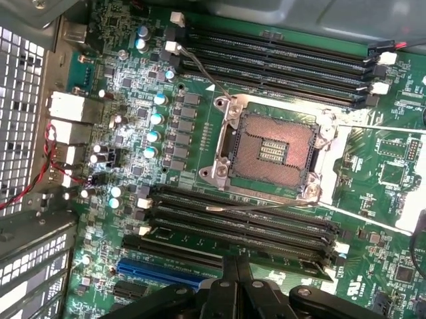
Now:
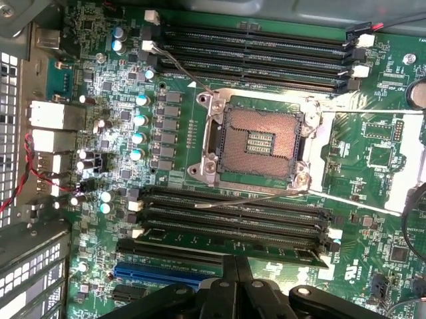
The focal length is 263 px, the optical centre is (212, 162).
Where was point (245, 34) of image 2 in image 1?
[267, 43]
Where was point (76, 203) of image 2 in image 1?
[86, 196]
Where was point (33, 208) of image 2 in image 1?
[44, 197]
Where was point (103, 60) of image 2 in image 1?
[125, 57]
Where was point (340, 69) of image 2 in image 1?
[359, 84]
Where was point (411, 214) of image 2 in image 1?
[420, 235]
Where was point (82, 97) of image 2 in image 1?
[102, 91]
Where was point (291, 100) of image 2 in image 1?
[308, 111]
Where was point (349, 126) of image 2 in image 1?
[364, 142]
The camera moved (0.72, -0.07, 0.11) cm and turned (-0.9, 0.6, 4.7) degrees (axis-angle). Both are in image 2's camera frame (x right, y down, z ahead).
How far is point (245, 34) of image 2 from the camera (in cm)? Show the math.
Match in image 1: (267, 43)
Lens distortion: small
Without the rotation = (267, 43) rotated by (0.9, -0.6, -4.7) degrees = (254, 34)
Parallax in x = 254 - 245 = 9 px, too small to triangulate
Depth by eye ~ 19.3 cm
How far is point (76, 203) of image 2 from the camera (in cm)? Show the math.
Match in image 1: (86, 196)
Lens distortion: small
Without the rotation = (86, 196) rotated by (0.9, -0.6, -4.7) degrees = (86, 202)
Parallax in x = 86 - 76 = 10 px
Pixels from centre = 86 - 212 = -126 px
Depth = (focal length * move right - pixels from centre * move ahead) / parallax = (263 * 0.72 - (-126) * 0.11) / 10 = (189.36 - (-13.86)) / 10 = 203.22 / 10 = 20.3 cm
